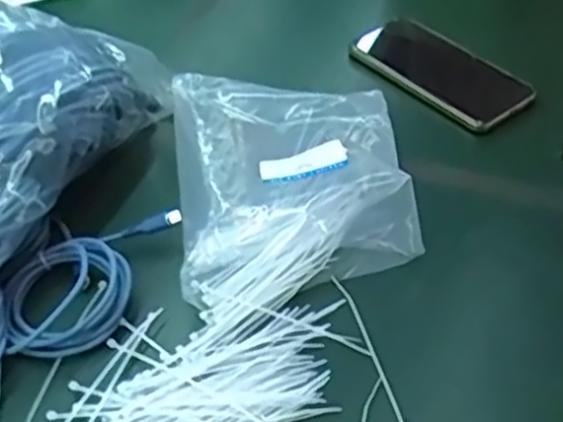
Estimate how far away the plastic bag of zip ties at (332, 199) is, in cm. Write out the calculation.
Edge pixels: (179, 193), (415, 193)
True size across the line of sight ≈ 16.8 cm
Size in pixels = 415 − 179 = 236 px
Focal length ≈ 750 px
Depth = focal length × true size / size in pixels = 750 × 16.8 / 236 = 53.4 cm
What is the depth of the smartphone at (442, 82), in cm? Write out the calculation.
Edge pixels: (366, 32), (513, 114)
True size across the line of sight ≈ 14.6 cm
Size in pixels = √((513 − 366)² + (114 − 32)²) = 168 px
Depth = focal length × true size / size in pixels = 750 × 14.6 / 168 = 65.2 cm
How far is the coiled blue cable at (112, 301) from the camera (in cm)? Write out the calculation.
Edge pixels: (6, 351), (180, 210)
True size across the line of sight ≈ 14.1 cm
Size in pixels = √((180 − 6)² + (351 − 210)²) = 224 px
Depth = focal length × true size / size in pixels = 750 × 14.1 / 224 = 47.2 cm
